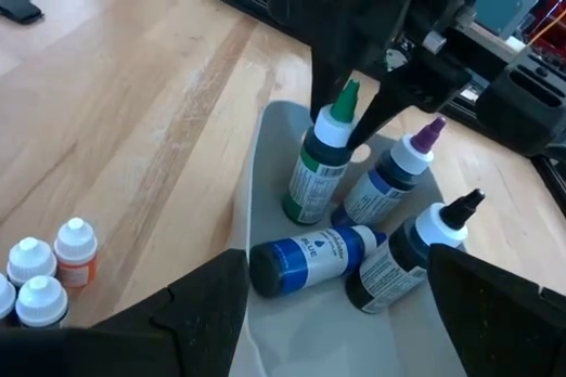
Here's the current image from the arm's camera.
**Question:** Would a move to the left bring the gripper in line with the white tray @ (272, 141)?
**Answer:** Yes

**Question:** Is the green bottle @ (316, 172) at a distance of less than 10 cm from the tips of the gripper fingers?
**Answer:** No

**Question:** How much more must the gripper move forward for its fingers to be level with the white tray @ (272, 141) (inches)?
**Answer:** 6.1

